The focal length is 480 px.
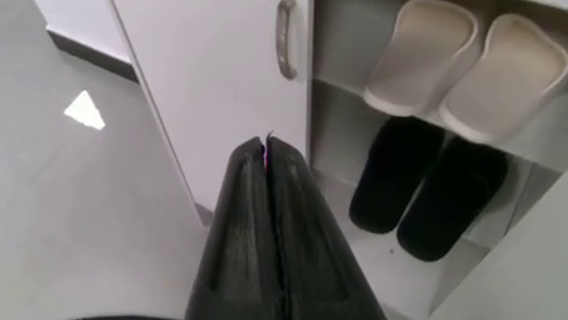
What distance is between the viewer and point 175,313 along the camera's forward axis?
3.352 ft

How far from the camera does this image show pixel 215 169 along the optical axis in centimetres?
90.4

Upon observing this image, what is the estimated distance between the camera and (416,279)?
2.800 ft

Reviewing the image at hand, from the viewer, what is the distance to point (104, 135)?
127.0 centimetres
